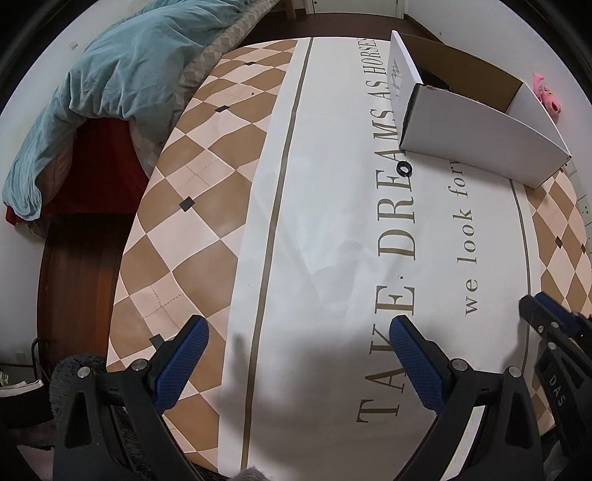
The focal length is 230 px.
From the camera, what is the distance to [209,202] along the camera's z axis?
0.571 feet

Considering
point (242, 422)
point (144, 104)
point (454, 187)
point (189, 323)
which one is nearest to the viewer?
point (189, 323)

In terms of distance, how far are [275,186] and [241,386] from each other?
0.483 ft

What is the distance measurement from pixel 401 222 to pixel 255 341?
129mm

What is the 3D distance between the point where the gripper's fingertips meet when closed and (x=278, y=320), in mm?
19

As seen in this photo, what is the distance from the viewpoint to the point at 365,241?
0.148m

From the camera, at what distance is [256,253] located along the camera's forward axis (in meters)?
0.156

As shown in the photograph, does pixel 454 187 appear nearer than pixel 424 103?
No

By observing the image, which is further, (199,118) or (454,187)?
(199,118)

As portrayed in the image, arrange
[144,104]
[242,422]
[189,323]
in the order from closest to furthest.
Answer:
1. [189,323]
2. [242,422]
3. [144,104]

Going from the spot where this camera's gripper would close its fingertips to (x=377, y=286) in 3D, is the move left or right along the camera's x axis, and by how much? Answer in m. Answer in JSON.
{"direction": "right", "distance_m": 0.052}

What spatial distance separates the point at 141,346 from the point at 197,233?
4.37 inches

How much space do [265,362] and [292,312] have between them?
39 mm

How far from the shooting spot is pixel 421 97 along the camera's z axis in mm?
106

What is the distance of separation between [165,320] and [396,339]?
16.2 centimetres

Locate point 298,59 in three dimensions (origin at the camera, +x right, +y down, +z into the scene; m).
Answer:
(0.001, -0.259, 0.225)

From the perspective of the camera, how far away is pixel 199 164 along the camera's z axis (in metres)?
0.188

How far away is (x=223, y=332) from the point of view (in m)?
0.144

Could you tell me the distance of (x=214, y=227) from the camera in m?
0.167

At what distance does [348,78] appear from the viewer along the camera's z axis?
200mm

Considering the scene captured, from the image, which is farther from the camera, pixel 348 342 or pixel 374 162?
pixel 374 162

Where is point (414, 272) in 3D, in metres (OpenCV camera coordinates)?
(0.078, 0.014, 0.137)

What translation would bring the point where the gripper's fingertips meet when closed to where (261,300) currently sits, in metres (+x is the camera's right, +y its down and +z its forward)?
(-0.023, -0.002, 0.016)

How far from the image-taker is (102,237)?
78.2 centimetres

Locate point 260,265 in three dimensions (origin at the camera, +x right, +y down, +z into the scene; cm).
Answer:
(-2.5, 0.9, 15.3)

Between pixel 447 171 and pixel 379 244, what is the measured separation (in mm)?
96

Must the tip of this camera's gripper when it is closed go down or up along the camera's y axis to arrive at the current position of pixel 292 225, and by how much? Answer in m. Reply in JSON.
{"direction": "up", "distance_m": 0.053}
